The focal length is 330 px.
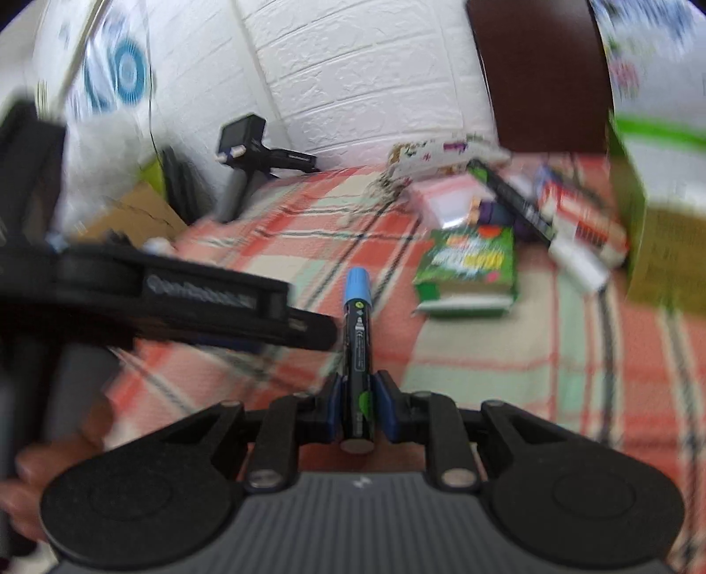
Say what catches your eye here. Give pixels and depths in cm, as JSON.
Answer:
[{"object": "white brick-pattern wall", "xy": [353, 79], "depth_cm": 42.2}]

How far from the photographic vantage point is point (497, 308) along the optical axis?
0.174 metres

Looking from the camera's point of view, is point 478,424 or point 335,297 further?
point 335,297

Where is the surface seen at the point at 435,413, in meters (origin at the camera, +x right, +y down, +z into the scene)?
(0.020, 0.030, 0.085)

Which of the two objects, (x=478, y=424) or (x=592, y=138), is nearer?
(x=478, y=424)

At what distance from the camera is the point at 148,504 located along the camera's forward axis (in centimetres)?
4.1

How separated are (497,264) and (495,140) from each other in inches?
12.56

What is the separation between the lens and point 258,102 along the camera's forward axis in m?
0.506

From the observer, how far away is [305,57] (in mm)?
420

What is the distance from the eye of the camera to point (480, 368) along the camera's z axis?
0.154 m

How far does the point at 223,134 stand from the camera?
0.462 metres

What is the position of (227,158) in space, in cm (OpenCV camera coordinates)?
(-21.6, -23.4, 45.6)

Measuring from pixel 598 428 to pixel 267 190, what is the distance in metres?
0.573

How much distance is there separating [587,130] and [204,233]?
580mm

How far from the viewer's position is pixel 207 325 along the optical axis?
0.299 ft

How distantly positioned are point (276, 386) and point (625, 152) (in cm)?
28.2

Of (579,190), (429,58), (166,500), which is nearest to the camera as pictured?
(166,500)

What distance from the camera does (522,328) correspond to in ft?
0.533
